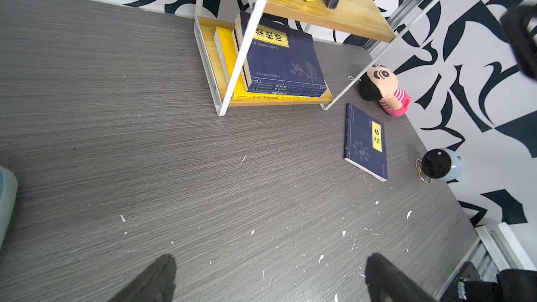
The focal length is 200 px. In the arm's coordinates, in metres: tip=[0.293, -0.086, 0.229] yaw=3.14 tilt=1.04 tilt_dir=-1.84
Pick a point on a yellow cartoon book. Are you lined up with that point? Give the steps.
Yellow cartoon book: at (223, 34)
Where the gripper would land, going straight down: (202, 272)
Gap right in the image: about -0.027 m, after correcting for the viewing angle (in raw pixels, the point is right of the landing spot)
Gap up in the image: about 0.373 m
Image right, in the arm's axes = (cos(yaw), sin(yaw)) = (cos(3.14), sin(3.14)) = (-1.000, 0.002)
Image up, in the arm's axes = (-sin(yaw), cos(yaw)) = (-0.002, -1.000)
Move = gap right * image right + gap up * image up = -0.027 * (-1.000, 0.002) + 0.373 * (-0.002, -1.000) = (0.026, -0.373) m
Goal = tip + move = (0.293, -0.086) + (0.026, -0.373) = (0.319, -0.459) m
Length of the move = sqrt(0.026^2 + (-0.373)^2) = 0.374 m
Lined up (within 0.02 m)? 0.374 >= 0.02, so no
